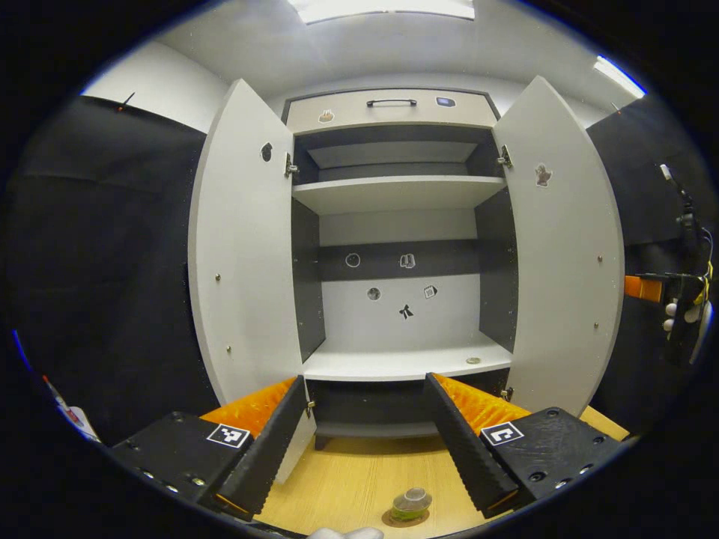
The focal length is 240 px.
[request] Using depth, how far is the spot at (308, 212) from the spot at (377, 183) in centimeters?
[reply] 23.2 centimetres.
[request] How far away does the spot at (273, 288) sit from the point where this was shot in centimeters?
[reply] 37.7 centimetres.
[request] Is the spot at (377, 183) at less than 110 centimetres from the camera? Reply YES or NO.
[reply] YES.
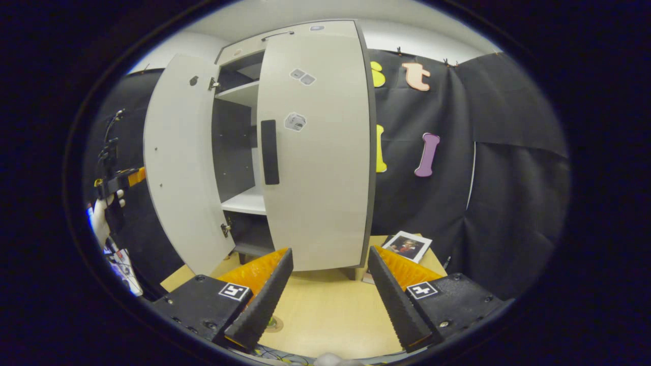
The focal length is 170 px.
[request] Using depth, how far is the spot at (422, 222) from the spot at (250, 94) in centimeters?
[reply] 118.6 centimetres.
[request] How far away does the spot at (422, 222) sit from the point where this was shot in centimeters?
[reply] 89.7 centimetres.
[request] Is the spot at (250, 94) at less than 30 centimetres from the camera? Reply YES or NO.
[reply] NO.
